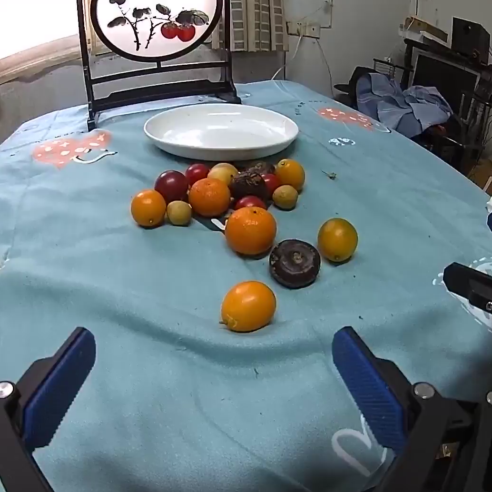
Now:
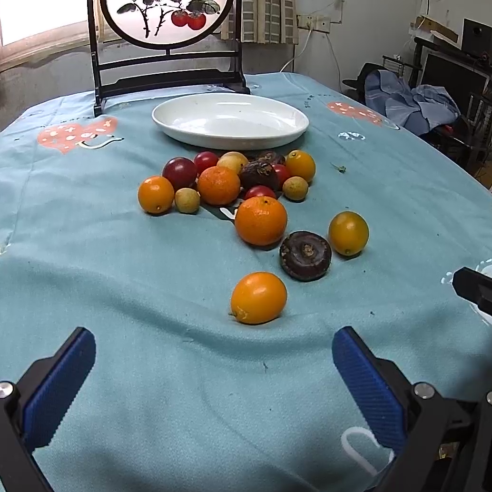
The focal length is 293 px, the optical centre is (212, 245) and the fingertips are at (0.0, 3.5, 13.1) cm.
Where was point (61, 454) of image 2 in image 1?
[61, 460]
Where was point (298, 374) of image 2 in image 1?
[289, 378]
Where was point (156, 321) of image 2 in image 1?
[150, 331]
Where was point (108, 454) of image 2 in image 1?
[106, 458]
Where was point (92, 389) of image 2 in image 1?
[90, 396]
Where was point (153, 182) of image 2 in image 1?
[146, 195]
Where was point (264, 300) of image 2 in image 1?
[253, 308]
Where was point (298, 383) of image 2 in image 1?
[288, 387]
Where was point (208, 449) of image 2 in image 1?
[201, 453]
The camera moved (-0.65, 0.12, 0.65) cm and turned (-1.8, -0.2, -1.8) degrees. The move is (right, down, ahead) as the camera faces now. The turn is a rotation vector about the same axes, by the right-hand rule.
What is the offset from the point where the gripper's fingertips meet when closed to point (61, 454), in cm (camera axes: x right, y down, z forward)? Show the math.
In image 1: (61, 460)
Lens distortion: too large to triangulate
Estimated depth ≈ 11.6 cm
Right of the camera ≈ -8.5 cm
Down from the camera ≈ 11.8 cm
From the fingertips = (right, down, depth) - fingertips = (-8.5, 11.8, 11.6) - (0.0, 3.5, 13.1) = (-8.5, 8.3, -1.5) cm
Would closing now pinch that exact spot? no
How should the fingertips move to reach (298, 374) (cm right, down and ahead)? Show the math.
In image 1: (289, 378)
Lens distortion: too large to triangulate
Estimated depth ≈ 16.0 cm
Right of the camera ≈ 5.2 cm
Down from the camera ≈ 7.8 cm
From the fingertips = (right, down, depth) - fingertips = (5.2, 7.8, 16.0) - (0.0, 3.5, 13.1) = (5.2, 4.3, 2.9) cm
Would closing now pinch that exact spot? no
